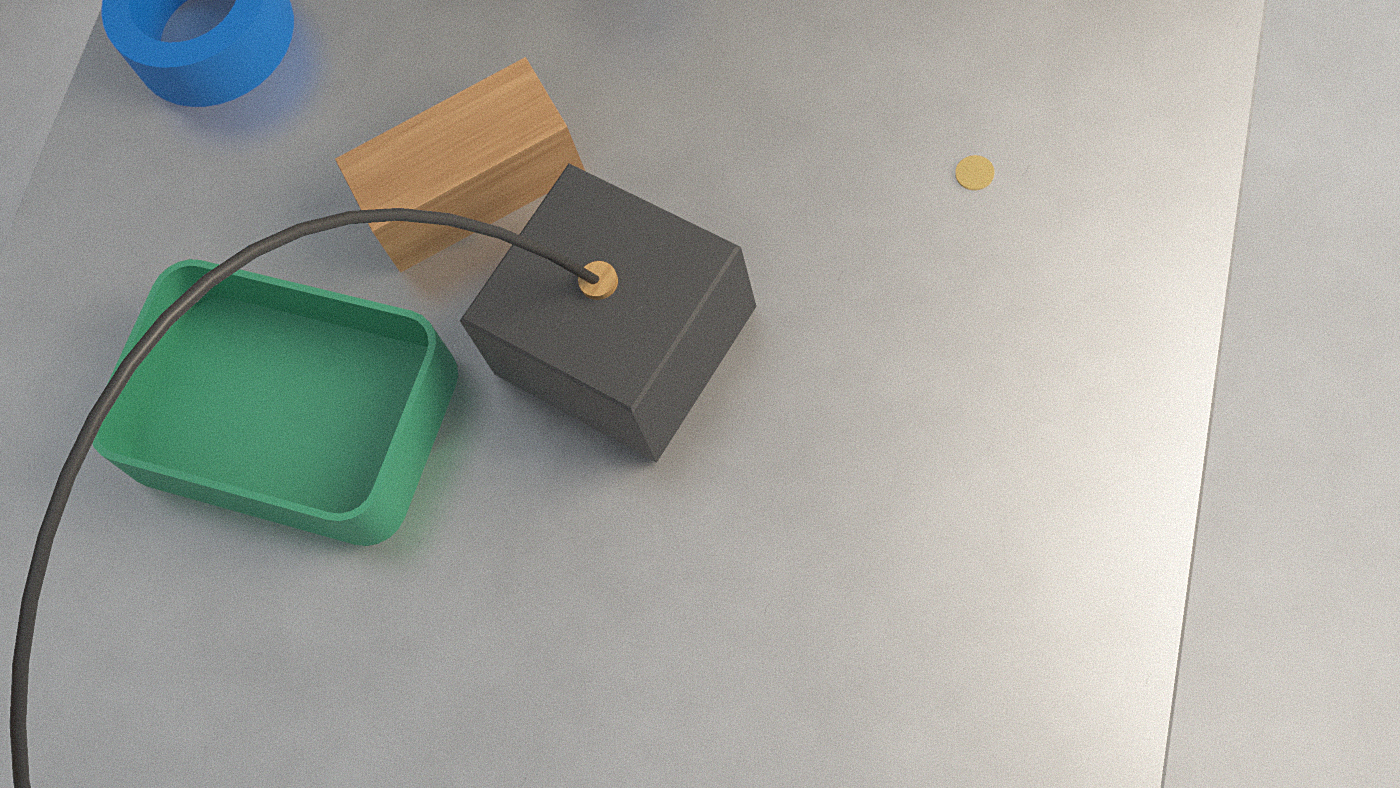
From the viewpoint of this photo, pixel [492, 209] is 41 in away.
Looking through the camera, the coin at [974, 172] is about 41 in away.
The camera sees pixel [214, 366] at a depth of 41 in.
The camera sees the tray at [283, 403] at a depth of 41 in.
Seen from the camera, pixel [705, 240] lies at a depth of 37 in.
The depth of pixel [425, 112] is 41 in.
